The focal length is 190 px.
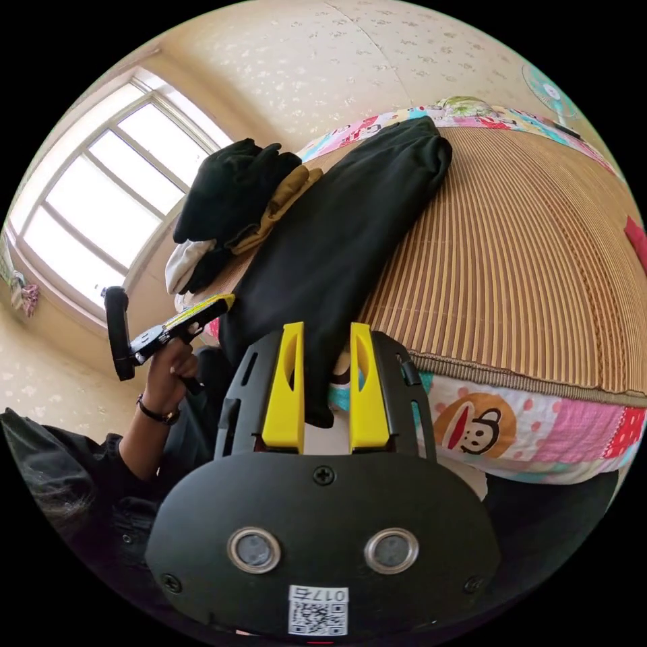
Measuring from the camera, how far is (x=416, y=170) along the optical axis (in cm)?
21.3

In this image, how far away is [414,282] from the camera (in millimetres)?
166

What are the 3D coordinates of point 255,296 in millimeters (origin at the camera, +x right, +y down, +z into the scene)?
(-106, -52, 277)

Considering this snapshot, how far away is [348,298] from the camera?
0.18 m

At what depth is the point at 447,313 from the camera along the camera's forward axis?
0.14 metres

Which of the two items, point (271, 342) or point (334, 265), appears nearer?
point (271, 342)

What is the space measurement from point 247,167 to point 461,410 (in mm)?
548

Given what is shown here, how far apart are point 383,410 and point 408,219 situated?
226 mm

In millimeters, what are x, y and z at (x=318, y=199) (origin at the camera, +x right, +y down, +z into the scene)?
(-12, -265, 330)

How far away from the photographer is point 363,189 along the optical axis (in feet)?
0.87

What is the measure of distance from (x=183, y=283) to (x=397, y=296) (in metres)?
0.59

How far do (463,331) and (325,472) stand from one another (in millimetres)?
139

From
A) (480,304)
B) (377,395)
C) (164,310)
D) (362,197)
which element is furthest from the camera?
(164,310)

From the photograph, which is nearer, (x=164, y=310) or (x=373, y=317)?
(x=373, y=317)

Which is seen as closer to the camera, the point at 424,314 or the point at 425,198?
the point at 424,314

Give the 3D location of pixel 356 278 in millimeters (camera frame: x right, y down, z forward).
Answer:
(32, -52, 184)

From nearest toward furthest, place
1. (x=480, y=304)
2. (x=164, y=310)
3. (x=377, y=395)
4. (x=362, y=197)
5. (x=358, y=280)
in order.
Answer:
(x=377, y=395) < (x=480, y=304) < (x=358, y=280) < (x=362, y=197) < (x=164, y=310)

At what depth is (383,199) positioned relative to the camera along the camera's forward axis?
223 millimetres

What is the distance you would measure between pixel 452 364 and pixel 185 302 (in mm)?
808

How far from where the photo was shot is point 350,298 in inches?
7.08

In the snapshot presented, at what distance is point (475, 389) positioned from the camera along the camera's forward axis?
10.6 centimetres

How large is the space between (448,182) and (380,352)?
1.022ft

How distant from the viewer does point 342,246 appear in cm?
21.8
